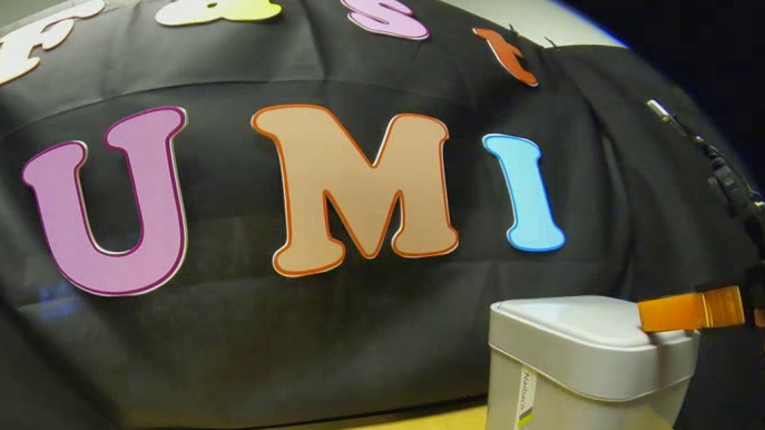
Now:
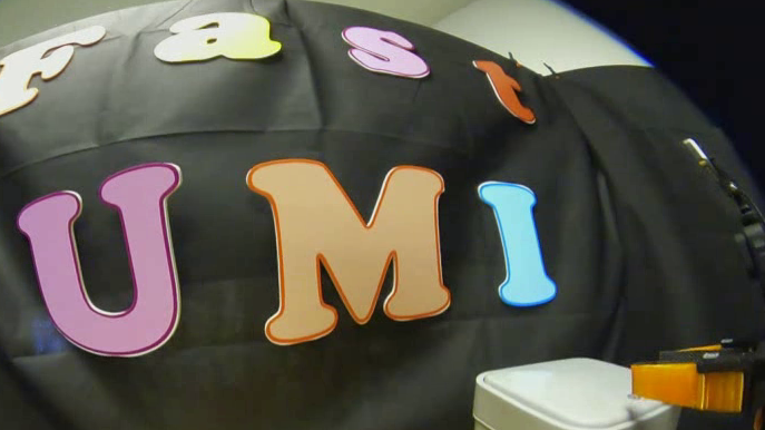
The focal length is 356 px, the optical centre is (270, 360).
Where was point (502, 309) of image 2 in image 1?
[511, 253]
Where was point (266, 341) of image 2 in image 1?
[274, 274]
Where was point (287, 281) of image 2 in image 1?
[294, 214]
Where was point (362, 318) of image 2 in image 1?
[370, 253]
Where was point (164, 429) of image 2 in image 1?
[172, 373]
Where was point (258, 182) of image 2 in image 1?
[263, 124]
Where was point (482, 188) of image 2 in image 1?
[487, 139]
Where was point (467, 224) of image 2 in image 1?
[473, 172]
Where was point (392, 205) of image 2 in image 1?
[397, 148]
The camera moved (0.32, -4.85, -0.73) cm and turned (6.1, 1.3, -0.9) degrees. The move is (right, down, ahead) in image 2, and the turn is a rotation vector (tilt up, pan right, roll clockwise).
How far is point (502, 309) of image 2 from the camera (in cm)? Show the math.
Match in image 1: (511, 253)
Lens distortion: too large to triangulate
Depth by eye ~ 50.8 cm
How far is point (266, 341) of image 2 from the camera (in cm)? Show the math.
Match in image 1: (274, 274)
Lens distortion: too large to triangulate
Depth by eye ~ 52.2 cm
